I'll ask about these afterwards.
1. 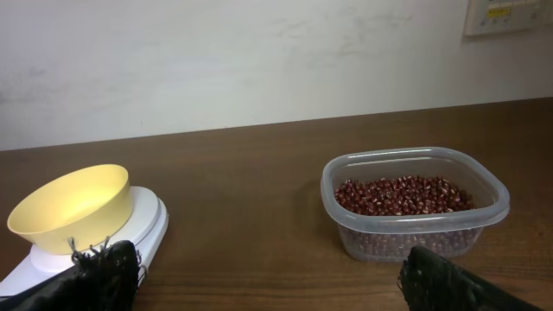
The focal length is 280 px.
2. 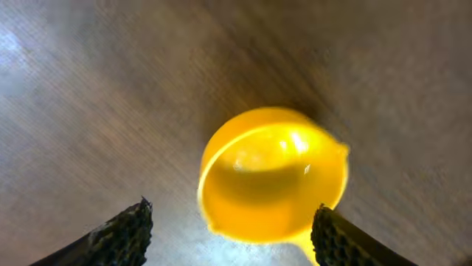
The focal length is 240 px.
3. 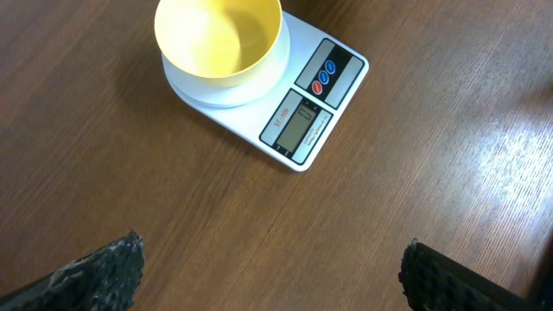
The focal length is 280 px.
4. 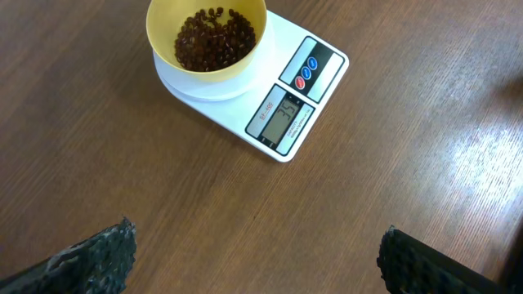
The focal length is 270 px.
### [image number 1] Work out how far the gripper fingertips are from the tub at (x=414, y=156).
~28.1 cm.

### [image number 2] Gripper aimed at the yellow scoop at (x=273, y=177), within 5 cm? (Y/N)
Y.

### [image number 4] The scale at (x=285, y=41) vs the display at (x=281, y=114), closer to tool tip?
The display.

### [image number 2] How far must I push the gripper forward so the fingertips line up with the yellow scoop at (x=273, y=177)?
~3.6 cm.

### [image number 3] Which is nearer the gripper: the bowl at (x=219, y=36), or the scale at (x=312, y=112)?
The scale.

